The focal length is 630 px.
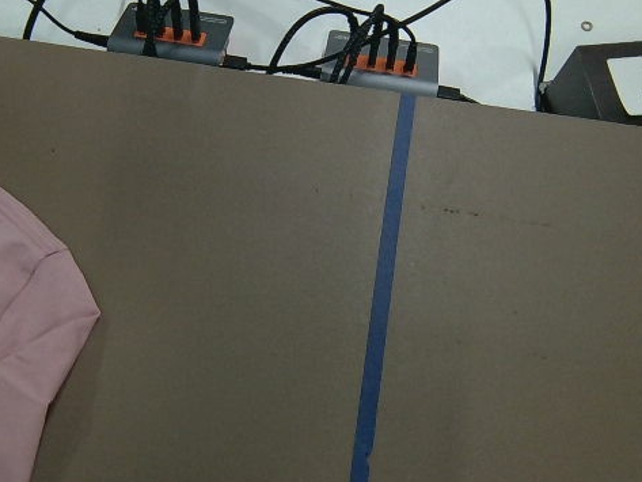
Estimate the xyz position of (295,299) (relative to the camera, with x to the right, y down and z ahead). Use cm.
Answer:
(-1.5, 3.4, 36.1)

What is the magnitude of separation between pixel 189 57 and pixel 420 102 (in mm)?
196

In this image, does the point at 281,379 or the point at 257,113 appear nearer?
the point at 281,379

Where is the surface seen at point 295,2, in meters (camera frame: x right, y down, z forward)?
(-0.023, -0.215, 0.562)

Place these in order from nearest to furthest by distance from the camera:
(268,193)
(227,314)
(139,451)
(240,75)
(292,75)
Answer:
(139,451) → (227,314) → (268,193) → (240,75) → (292,75)

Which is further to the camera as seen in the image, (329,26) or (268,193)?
(329,26)

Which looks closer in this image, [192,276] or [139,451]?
[139,451]

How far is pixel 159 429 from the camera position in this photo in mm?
331

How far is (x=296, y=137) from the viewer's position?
1.302 ft

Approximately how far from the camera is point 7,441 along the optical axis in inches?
12.53

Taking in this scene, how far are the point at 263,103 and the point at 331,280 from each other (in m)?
0.125

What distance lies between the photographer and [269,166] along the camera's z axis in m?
0.389

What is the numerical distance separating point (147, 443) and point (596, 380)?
0.809 feet

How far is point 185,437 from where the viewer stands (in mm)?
330

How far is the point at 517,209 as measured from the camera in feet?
1.277

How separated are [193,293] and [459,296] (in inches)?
6.03

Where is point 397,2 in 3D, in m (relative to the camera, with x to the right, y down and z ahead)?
(0.068, -0.215, 0.567)

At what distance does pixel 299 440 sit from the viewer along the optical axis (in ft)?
1.096

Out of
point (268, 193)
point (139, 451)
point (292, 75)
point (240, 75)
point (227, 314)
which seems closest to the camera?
point (139, 451)

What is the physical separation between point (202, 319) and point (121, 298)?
0.161ft

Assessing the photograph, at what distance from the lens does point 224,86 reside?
40.6 cm

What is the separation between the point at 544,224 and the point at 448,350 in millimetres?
100

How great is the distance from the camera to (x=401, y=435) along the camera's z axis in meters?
0.339
